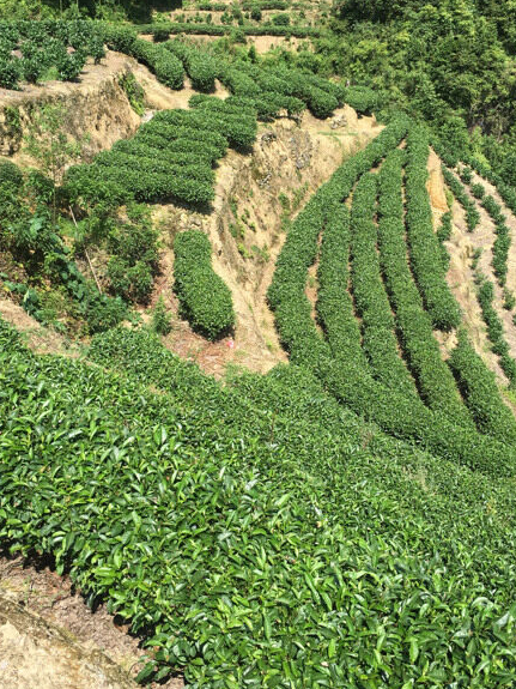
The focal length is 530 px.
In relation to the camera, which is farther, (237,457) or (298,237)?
(298,237)

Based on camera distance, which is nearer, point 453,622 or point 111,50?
point 453,622

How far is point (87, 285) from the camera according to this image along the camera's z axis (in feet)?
46.4

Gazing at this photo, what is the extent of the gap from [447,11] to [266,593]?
4940cm

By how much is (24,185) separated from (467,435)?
14.6m

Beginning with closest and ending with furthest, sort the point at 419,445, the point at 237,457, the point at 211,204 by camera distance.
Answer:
the point at 237,457 < the point at 419,445 < the point at 211,204

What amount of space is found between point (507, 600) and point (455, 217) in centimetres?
2809

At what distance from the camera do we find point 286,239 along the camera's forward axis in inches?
938

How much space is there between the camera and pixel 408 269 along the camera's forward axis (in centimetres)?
2392

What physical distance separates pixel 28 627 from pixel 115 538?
1.30 meters

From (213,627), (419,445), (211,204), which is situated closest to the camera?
(213,627)

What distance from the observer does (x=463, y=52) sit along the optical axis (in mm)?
40251

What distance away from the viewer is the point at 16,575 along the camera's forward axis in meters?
6.23

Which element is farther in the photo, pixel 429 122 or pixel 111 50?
pixel 429 122

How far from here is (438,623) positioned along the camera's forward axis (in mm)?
5109

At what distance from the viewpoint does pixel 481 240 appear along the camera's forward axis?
30.4 meters

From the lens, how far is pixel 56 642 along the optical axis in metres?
5.65

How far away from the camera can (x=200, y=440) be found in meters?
7.86

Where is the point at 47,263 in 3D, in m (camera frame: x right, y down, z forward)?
(-5.33, -2.08, 13.48)

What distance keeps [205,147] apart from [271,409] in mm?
11918

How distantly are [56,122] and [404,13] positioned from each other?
125 ft

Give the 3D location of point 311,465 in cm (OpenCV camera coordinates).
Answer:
(99, 219, 1001)

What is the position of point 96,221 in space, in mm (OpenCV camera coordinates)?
(-4564, -3504, 14925)
